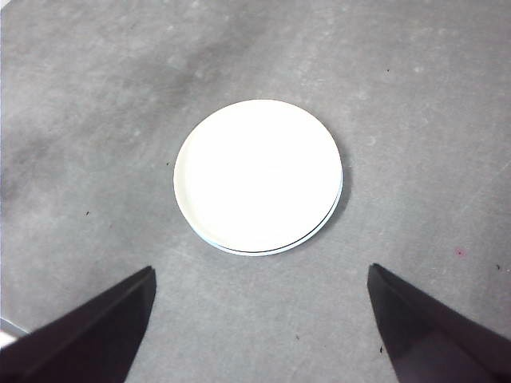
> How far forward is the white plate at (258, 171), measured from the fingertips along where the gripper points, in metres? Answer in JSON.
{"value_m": 0.337}
